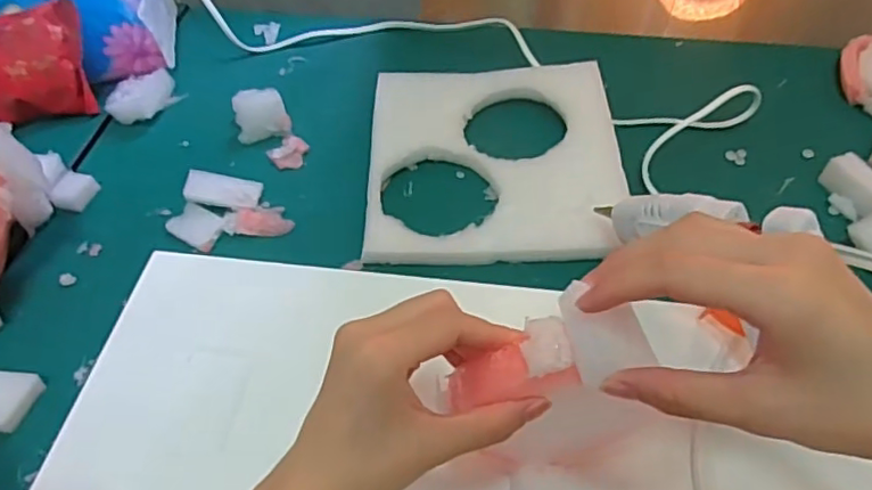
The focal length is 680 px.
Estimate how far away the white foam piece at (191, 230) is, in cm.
46.3
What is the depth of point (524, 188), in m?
0.48
